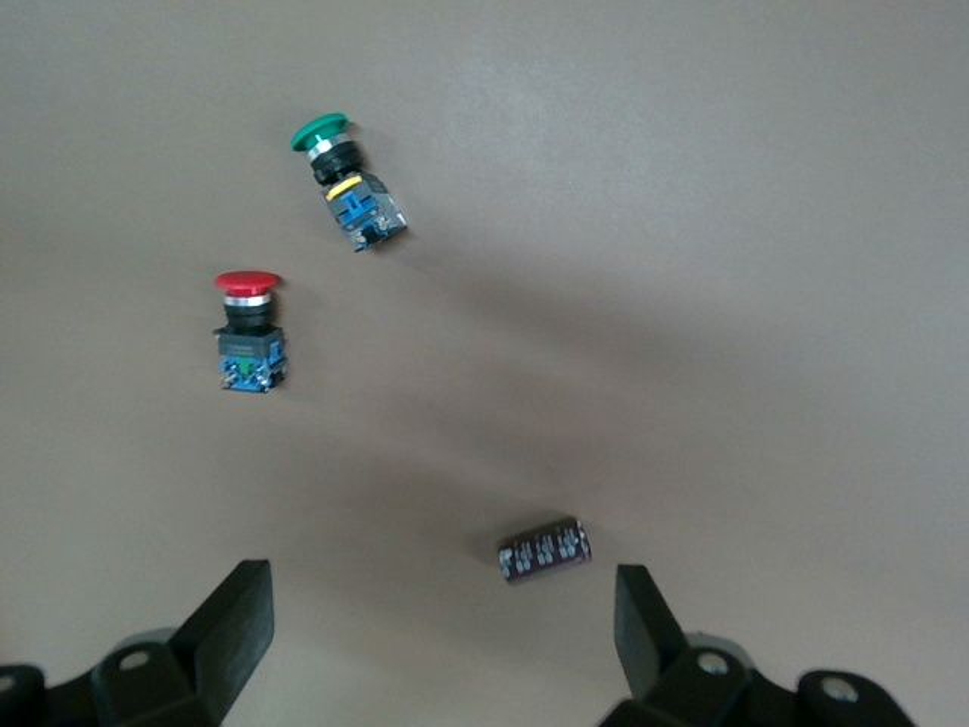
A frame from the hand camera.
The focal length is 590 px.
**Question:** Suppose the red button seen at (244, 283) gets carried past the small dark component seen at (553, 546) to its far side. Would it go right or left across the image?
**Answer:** Right

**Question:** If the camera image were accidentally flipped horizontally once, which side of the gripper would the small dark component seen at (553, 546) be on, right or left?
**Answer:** Left

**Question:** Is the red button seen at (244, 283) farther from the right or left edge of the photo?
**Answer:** Right

